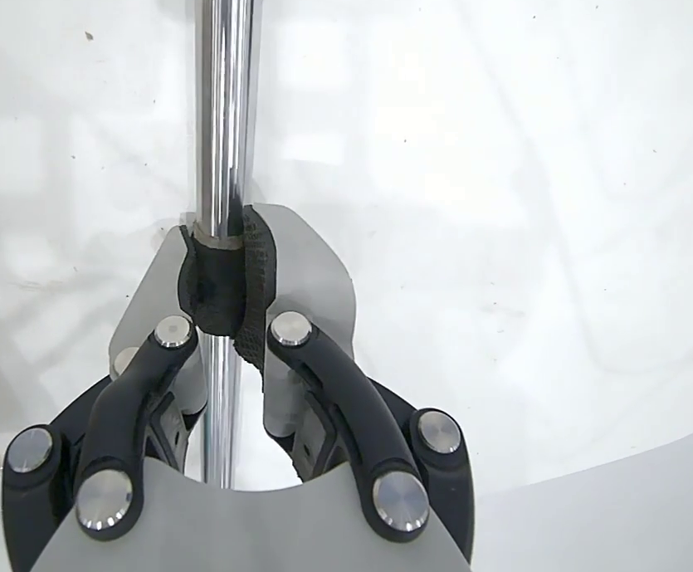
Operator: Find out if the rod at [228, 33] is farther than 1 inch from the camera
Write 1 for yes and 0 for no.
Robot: 1
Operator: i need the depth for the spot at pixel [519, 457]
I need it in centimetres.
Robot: 22.2 centimetres.
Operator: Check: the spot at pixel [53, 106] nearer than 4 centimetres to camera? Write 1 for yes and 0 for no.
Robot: 0
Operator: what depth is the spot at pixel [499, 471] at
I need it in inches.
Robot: 9.0 inches.
